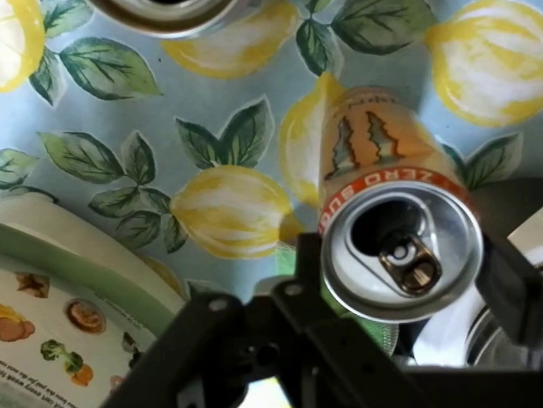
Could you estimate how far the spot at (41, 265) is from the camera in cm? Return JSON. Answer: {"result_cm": 26.0}
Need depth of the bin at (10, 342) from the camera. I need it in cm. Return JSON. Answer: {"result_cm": 22.1}
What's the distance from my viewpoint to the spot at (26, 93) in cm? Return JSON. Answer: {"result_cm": 30.8}
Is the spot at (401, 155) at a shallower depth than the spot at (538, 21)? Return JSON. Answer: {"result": true}
